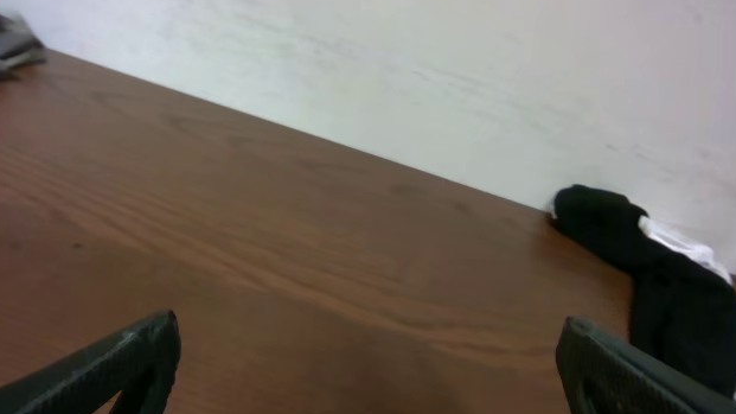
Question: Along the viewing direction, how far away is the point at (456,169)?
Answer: 24.1 in

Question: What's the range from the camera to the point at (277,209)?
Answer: 16.8 in

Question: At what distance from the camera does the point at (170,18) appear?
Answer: 22.6 in

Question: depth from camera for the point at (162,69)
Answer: 24.2 in

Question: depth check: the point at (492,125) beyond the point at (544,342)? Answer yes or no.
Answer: yes

